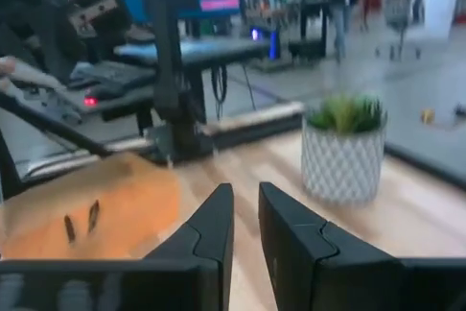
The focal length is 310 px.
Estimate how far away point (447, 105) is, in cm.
296.3
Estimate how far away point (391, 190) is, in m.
0.532
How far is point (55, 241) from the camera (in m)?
0.488
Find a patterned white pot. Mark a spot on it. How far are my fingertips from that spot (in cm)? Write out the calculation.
Where the fingertips would meet: at (246, 192), depth ≈ 10.9 cm
Patterned white pot: at (341, 157), depth ≈ 47.3 cm
Ahead = object depth − fingertip depth = 47.3 − 10.9 = 36.4 cm
Right of the fingertips ≈ 18.1 cm
Down from the fingertips ≈ 0.9 cm
Total distance = √(ahead² + right² + down²) = √(36.4² + 18.1² + 0.9²) = 40.7 cm
